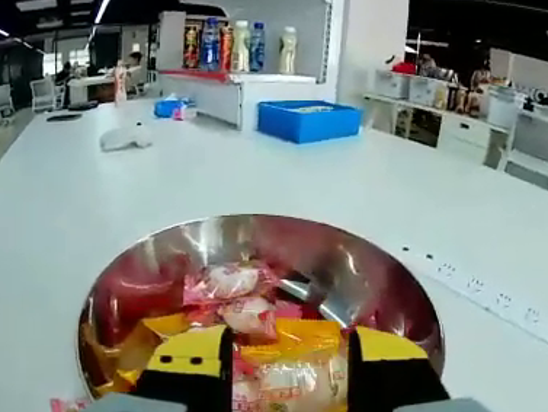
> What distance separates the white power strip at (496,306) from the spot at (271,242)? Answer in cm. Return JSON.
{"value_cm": 25.8}
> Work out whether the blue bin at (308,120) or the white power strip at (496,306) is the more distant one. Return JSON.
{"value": "blue bin"}
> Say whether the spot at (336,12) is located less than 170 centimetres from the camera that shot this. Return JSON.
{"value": true}
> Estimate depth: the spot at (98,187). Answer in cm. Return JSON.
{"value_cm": 48.7}
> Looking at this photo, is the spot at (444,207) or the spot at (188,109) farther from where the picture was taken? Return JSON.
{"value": "spot at (188,109)"}
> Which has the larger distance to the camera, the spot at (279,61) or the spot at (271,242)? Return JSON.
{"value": "spot at (279,61)"}
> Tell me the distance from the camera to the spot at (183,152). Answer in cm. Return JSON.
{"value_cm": 68.0}
